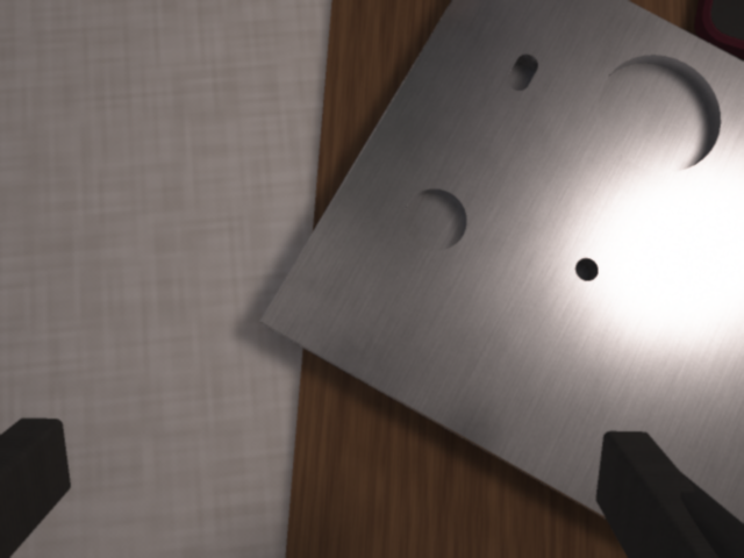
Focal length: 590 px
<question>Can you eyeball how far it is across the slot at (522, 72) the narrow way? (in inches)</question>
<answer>approximately 0.3 inches</answer>
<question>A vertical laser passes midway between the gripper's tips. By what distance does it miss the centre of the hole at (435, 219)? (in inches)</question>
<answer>approximately 2.9 inches</answer>
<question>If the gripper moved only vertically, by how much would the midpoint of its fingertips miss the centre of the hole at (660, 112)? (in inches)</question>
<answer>approximately 5.9 inches</answer>
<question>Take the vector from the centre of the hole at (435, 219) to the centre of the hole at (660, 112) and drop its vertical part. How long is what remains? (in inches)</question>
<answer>approximately 3.4 inches</answer>
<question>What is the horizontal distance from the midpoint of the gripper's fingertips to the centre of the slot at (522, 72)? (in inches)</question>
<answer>approximately 5.2 inches</answer>
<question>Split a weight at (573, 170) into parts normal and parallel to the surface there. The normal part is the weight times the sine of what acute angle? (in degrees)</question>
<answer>approximately 90 deg</answer>
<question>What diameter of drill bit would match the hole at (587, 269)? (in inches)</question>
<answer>approximately 0.3 inches</answer>
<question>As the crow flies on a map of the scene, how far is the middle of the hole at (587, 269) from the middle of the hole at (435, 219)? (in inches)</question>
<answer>approximately 2.0 inches</answer>
